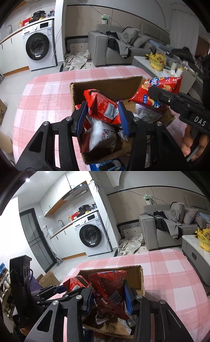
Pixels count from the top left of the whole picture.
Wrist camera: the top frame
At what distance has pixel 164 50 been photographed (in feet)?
7.964

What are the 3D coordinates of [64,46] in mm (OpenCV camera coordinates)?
(-1070, -1019, 1887)

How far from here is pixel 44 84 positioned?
382 millimetres

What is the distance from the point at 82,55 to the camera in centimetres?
222.4

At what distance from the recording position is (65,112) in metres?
0.278

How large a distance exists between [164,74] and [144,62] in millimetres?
415

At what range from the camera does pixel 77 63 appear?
1899 mm

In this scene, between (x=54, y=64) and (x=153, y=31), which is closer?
(x=54, y=64)

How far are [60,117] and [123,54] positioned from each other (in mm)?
1651

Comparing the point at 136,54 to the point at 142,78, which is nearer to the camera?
the point at 142,78

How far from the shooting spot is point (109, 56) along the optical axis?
1570 millimetres

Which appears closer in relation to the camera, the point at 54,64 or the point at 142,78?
the point at 142,78

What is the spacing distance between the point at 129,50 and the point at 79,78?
64.78 inches

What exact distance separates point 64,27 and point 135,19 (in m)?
2.265

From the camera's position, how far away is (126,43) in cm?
186.1

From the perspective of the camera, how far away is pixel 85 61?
202.5cm

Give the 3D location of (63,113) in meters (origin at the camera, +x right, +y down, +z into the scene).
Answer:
(-0.159, 0.120, 0.272)

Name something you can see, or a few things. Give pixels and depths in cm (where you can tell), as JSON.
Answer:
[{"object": "blue cookie pack", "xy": [109, 165]}, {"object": "yellow bag", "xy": [157, 60], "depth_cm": 98.3}, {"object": "grey sofa", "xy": [114, 56], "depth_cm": 160.0}, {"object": "red snack packet", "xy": [102, 105]}, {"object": "open cardboard box", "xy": [107, 85], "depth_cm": 25.9}, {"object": "washing machine", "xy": [39, 45], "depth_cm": 121.9}]
